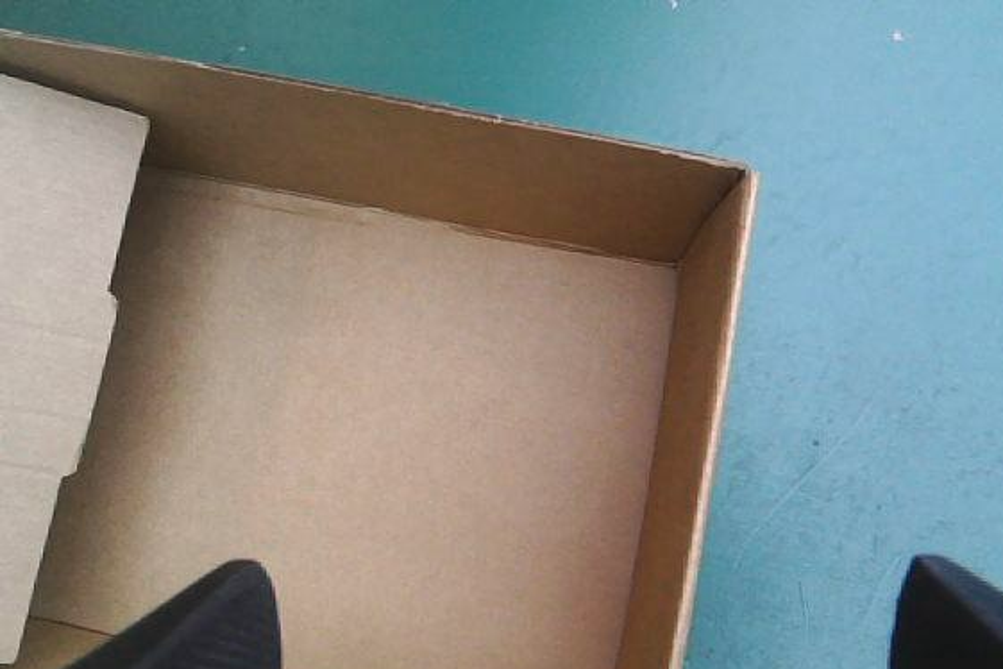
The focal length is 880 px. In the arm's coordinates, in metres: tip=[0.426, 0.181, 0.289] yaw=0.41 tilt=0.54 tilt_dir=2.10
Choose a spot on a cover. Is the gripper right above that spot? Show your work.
Cover: at (43, 304)
Going straight down, the gripper lands at: (611, 570)
Gap right in the image ~ -0.172 m
Gap up in the image ~ 0.079 m
Image right, in the arm's axes = (cos(yaw), sin(yaw)) = (cos(0.41), sin(0.41)) = (0.917, 0.399)
Image up, in the arm's axes = (-sin(yaw), cos(yaw)) = (-0.399, 0.917)
Move = gap right * image right + gap up * image up = -0.172 * (0.917, 0.399) + 0.079 * (-0.399, 0.917) = (-0.189, 0.004) m
Target = tip + move = (0.426, 0.181) + (-0.189, 0.004) = (0.237, 0.185) m
Length of the move = sqrt((-0.189)**2 + 0.004**2) = 0.189 m
Lined up (within 0.02 m)? 0.189 >= 0.02, so no
